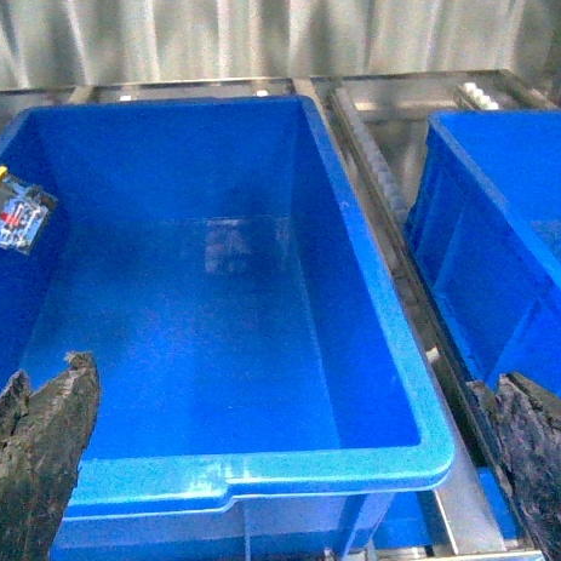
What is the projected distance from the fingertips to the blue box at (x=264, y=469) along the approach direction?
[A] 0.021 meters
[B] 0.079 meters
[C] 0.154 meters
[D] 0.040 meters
B
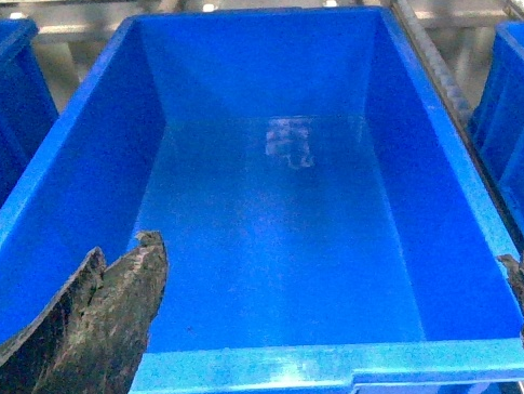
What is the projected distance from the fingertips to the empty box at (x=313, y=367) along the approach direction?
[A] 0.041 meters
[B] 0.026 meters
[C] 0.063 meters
C
